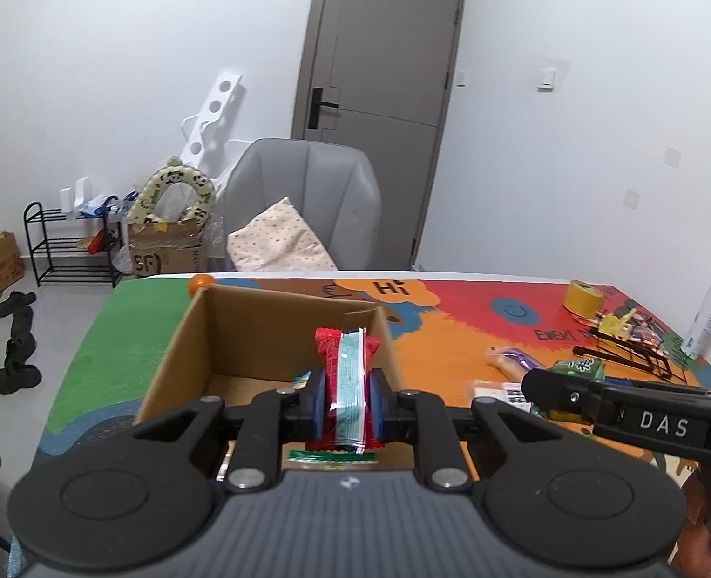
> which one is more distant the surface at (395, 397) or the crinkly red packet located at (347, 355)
the crinkly red packet located at (347, 355)
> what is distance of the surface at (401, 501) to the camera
0.053 metres
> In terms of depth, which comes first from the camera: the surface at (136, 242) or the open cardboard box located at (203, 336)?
the open cardboard box located at (203, 336)
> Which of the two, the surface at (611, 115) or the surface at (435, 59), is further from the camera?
the surface at (435, 59)
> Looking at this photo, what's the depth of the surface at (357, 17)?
1.481 metres
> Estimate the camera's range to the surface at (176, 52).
1.330 metres
